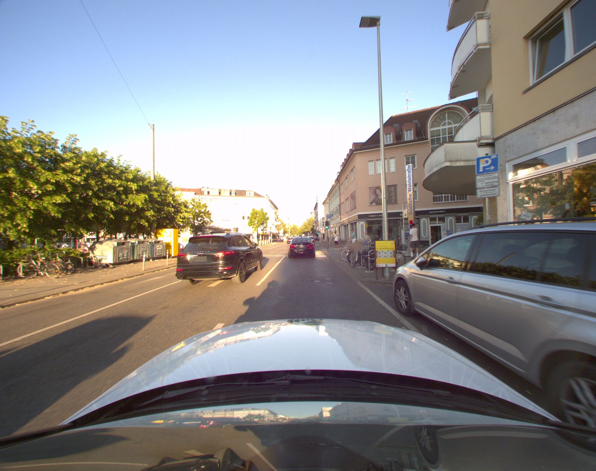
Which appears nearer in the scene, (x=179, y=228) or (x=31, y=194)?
(x=31, y=194)

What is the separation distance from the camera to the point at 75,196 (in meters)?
11.6

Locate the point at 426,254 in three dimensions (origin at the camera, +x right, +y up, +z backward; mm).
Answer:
(2036, -320, -3656)

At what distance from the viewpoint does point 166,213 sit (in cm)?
1929

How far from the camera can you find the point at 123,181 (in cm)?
1482

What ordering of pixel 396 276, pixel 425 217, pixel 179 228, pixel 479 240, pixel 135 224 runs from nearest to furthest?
1. pixel 479 240
2. pixel 396 276
3. pixel 135 224
4. pixel 179 228
5. pixel 425 217

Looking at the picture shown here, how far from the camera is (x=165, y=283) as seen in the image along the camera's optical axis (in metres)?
8.04

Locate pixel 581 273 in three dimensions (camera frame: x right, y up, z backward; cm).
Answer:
(203, -28, -162)

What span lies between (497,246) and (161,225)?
2181 centimetres

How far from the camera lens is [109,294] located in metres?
6.81

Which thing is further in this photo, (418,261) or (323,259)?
(323,259)

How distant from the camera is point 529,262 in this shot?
6.62ft

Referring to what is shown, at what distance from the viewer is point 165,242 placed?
18368 millimetres

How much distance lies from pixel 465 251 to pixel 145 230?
786 inches

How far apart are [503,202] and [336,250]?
1538 cm

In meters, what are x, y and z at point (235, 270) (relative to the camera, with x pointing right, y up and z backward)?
(-2.03, -1.08, -6.78)

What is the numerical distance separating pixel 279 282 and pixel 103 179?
47.2 feet

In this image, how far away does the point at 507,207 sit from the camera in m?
6.97

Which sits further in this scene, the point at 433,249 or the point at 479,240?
the point at 433,249

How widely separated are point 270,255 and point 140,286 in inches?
417

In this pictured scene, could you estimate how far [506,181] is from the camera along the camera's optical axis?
6937mm

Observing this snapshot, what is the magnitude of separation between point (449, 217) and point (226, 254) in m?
23.7

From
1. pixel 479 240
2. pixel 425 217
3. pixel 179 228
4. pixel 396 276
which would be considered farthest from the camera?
pixel 425 217
